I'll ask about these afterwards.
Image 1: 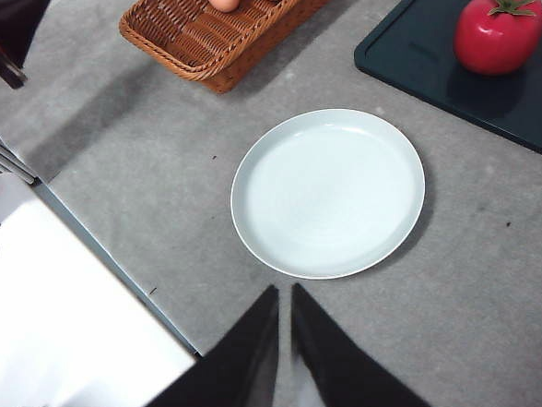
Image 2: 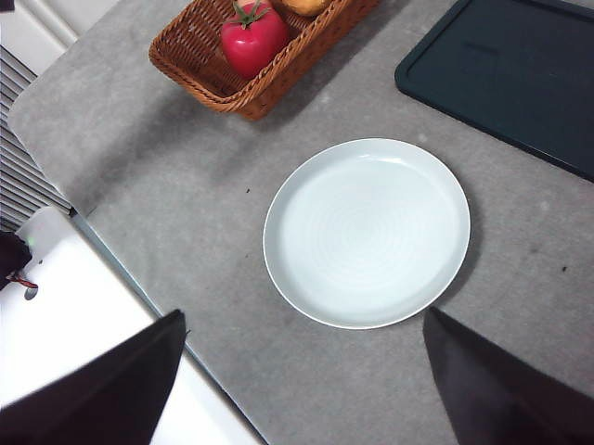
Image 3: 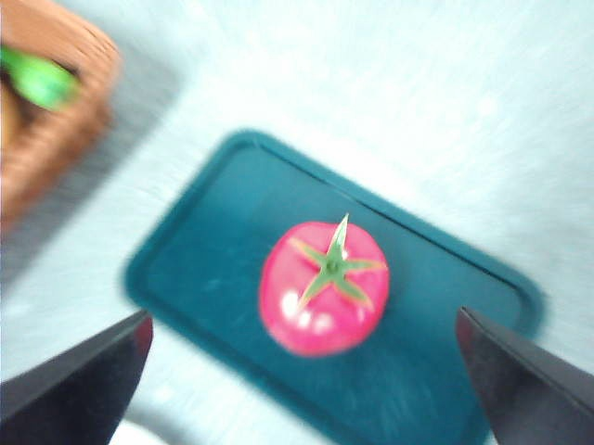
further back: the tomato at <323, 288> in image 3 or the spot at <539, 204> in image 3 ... The spot at <539, 204> in image 3.
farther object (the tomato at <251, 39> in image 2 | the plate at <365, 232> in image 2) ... The tomato.
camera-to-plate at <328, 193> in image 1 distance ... 40.6 centimeters.
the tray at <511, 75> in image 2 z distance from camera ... 40.3 centimeters.
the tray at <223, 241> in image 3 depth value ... 30.7 centimeters.
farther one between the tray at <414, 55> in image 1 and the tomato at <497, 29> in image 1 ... The tray.
